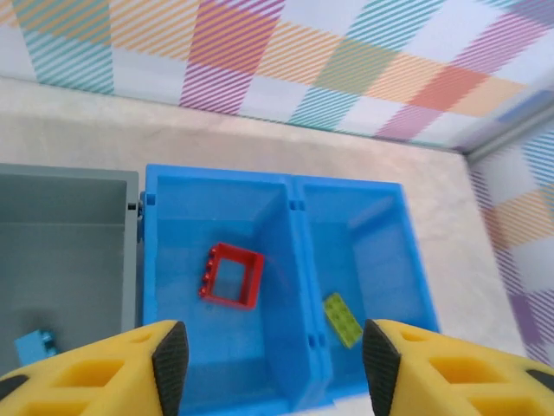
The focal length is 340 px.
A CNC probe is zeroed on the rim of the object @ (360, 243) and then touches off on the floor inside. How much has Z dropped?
0.107 m
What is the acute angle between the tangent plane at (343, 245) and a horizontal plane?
5 degrees
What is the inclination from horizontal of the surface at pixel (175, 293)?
1 degree
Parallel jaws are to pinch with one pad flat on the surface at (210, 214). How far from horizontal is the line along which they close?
4 degrees
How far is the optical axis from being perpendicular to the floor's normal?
58 degrees
